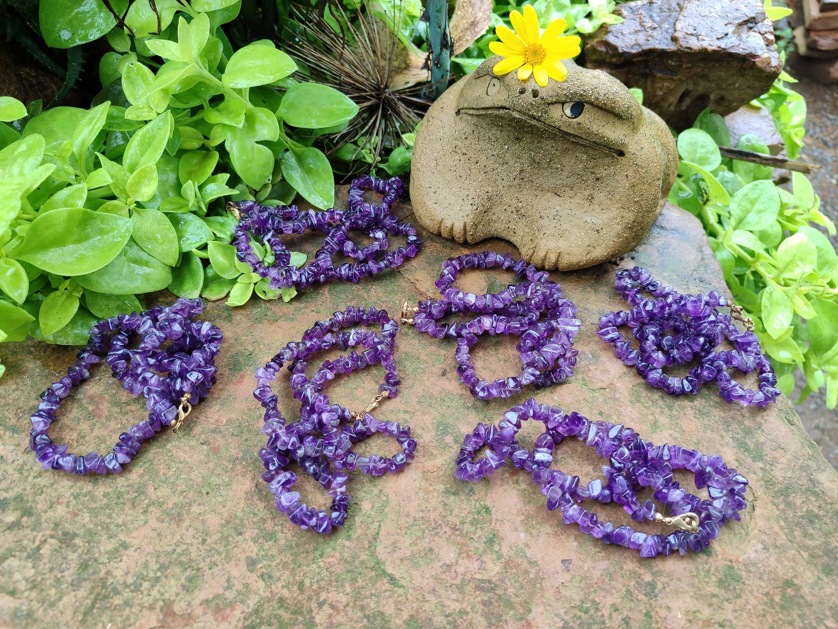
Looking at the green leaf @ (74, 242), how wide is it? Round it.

Probably around 1 inch.

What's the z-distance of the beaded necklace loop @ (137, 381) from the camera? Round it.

It's roughly 16 inches from the lens.

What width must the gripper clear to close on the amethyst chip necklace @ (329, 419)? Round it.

Something like 3 inches.

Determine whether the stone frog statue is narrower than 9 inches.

yes

